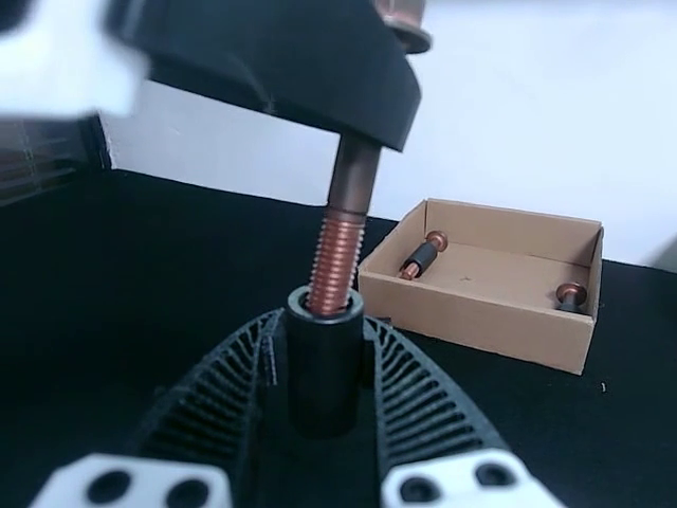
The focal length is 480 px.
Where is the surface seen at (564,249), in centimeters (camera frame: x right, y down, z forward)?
(14.1, 0.1, 29.4)

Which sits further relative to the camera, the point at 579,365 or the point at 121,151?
the point at 121,151

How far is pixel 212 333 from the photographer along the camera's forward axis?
269 millimetres

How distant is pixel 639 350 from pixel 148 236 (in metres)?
0.345

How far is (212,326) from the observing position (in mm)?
275

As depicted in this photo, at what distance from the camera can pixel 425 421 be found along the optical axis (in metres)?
0.078

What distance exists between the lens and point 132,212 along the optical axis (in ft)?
1.453

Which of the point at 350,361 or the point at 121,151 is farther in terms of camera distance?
the point at 121,151

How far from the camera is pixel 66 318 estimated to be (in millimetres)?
291

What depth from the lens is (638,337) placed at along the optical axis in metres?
0.251

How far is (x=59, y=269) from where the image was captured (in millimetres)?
346

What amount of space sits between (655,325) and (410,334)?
0.131m

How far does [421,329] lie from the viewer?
0.261 metres

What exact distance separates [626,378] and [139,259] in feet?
1.027

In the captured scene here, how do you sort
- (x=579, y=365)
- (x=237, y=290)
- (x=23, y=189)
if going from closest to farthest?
(x=579, y=365), (x=237, y=290), (x=23, y=189)

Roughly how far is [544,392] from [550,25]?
21.4 centimetres

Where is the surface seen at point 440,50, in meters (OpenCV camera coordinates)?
(0.072, -0.133, 0.324)

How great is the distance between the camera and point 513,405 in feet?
0.695

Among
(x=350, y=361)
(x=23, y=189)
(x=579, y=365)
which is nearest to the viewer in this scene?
(x=350, y=361)

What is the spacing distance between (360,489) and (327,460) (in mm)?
18

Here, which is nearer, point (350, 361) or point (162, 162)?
point (350, 361)

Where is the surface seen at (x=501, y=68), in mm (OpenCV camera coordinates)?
(109, -116, 312)

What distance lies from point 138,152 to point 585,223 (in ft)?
1.359
